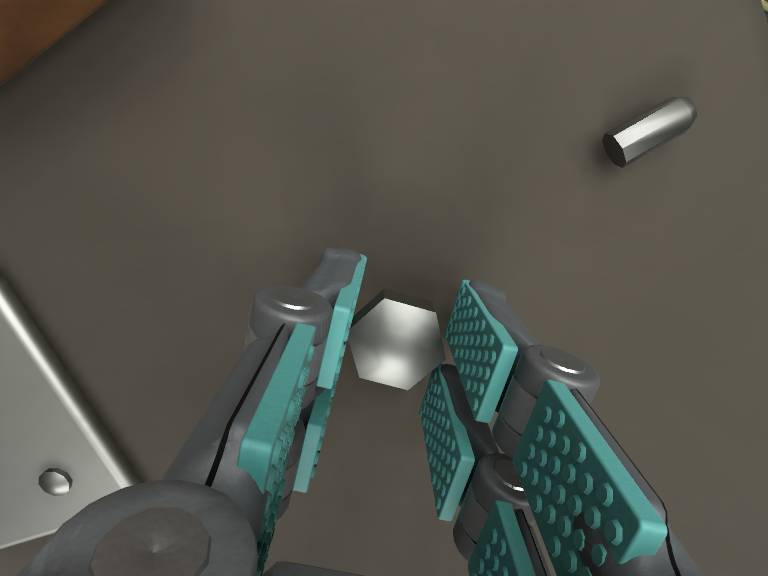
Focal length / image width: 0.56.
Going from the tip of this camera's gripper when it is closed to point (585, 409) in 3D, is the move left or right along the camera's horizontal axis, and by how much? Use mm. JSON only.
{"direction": "right", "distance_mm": 32}

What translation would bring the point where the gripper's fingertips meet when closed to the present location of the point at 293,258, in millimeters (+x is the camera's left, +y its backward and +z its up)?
(35, -25, 32)

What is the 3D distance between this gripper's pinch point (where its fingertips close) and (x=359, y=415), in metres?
0.06

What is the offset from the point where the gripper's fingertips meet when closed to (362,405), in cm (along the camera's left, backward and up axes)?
(1.2, -4.4, -2.3)

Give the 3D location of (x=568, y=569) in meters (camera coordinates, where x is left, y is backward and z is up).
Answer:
(-0.026, -0.063, -0.040)

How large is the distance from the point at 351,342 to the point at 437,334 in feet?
0.09

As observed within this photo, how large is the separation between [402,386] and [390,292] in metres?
0.03

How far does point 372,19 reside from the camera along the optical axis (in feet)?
0.42

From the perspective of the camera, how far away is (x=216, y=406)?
6.1 centimetres

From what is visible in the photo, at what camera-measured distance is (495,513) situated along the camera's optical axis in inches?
3.62

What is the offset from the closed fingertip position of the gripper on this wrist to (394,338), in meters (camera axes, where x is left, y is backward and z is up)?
(0.000, -0.003, 0.007)

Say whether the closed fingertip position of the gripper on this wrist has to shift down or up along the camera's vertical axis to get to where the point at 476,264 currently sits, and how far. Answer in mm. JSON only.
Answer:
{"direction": "up", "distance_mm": 30}

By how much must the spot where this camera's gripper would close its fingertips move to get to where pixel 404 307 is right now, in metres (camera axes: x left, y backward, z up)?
(-0.003, -0.004, 0.017)

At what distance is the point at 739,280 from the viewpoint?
0.507 feet

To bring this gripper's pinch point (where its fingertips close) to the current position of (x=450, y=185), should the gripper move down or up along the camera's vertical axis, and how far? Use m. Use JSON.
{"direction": "up", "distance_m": 0.056}

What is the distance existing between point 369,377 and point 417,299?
0.03 metres

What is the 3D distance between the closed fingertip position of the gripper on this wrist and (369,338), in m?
0.01

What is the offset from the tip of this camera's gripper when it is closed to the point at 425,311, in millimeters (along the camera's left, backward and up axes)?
(-9, -4, 15)

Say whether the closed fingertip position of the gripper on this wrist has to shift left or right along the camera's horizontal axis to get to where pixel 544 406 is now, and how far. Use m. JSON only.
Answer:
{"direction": "right", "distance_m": 0.026}

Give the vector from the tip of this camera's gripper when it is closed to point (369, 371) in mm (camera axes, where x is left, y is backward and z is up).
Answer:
(8, -9, -3)
